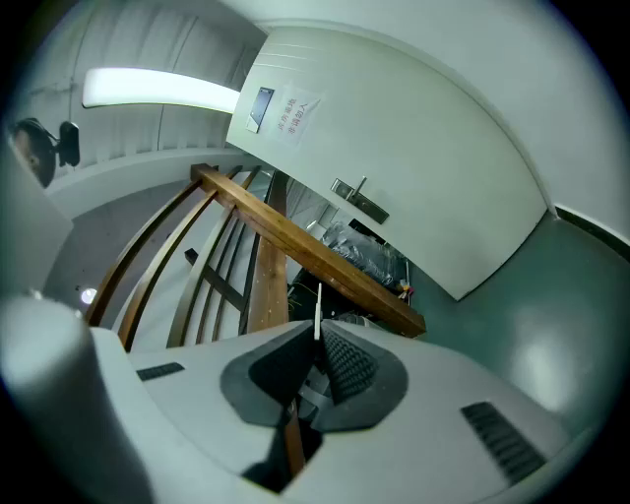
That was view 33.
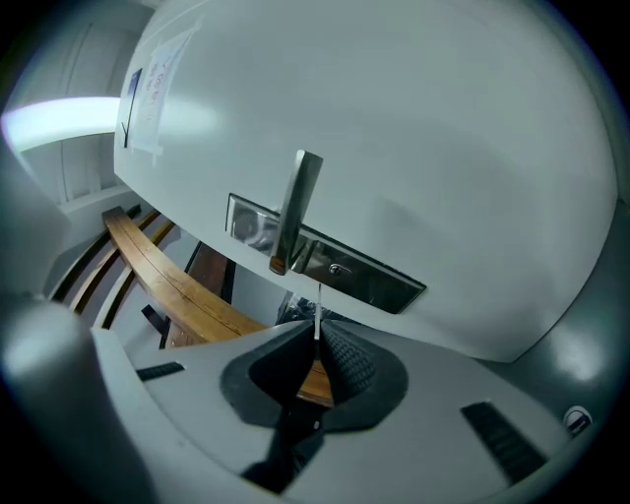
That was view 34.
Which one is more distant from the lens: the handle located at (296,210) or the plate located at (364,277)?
The plate
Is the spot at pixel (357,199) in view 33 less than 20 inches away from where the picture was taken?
No
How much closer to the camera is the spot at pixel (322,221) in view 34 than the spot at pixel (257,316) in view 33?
17.4 inches
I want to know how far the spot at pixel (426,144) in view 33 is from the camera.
Approximately 19.8 inches
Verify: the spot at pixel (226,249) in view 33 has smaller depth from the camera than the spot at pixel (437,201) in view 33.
No
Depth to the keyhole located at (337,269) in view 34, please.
Approximately 8.6 inches
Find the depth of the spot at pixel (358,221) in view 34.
Approximately 7.3 inches
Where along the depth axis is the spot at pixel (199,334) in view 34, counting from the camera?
Approximately 13.9 inches
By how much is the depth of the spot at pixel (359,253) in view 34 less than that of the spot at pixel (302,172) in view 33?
23.2 inches
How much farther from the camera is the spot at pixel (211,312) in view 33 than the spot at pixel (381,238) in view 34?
54.3 inches
